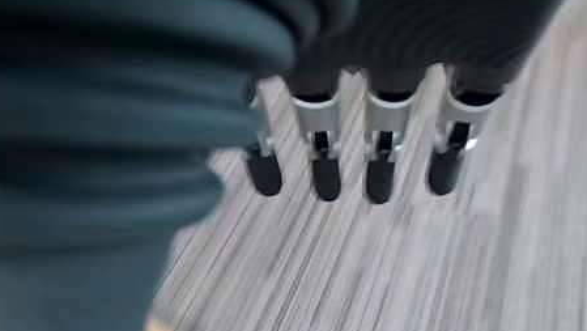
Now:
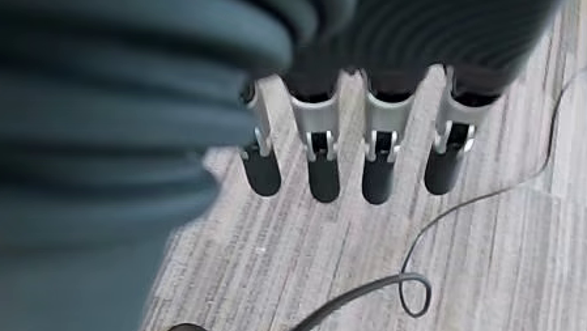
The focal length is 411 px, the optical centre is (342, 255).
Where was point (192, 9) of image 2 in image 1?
on the gripper
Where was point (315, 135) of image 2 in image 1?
on the gripper
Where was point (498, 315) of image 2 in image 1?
out of view
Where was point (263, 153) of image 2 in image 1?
on the gripper
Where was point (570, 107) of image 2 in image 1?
out of view
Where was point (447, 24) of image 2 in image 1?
on the gripper
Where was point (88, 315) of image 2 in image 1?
on the gripper
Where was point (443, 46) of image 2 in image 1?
on the gripper
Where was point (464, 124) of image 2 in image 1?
on the gripper
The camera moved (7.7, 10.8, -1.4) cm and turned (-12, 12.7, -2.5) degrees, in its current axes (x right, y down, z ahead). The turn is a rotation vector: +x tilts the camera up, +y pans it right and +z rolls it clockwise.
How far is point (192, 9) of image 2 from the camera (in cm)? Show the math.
Same point in image 1: it moves with the camera, so can't triangulate
Estimated depth ≈ 5.3 cm
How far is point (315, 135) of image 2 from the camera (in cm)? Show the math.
Same point in image 1: it moves with the camera, so can't triangulate
Estimated depth ≈ 15.8 cm
